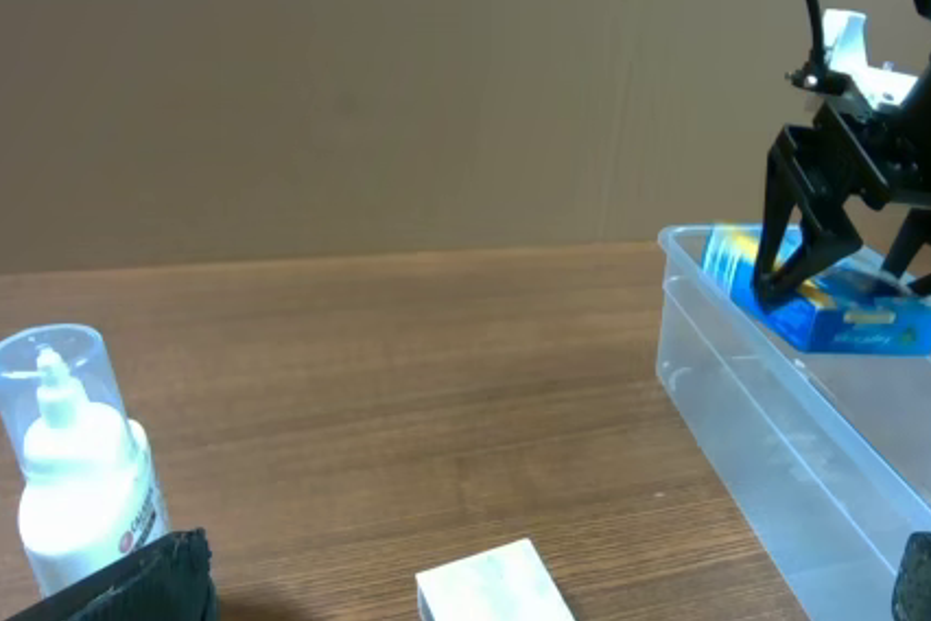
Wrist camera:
Q: If the arm jogs its gripper a bit to the left in the camera image, does that move it toward or away from the white bottle at (92, 514)? Return JSON.
A: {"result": "toward"}
Q: After a top-bottom mirror of this image, would the container at (866, 447) sit in the left or right half? Return JSON.
A: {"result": "right"}
Q: To get the blue box at (855, 313) out of the picture by the shortest sideways route, do I slide it right or left? Return JSON.
A: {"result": "right"}
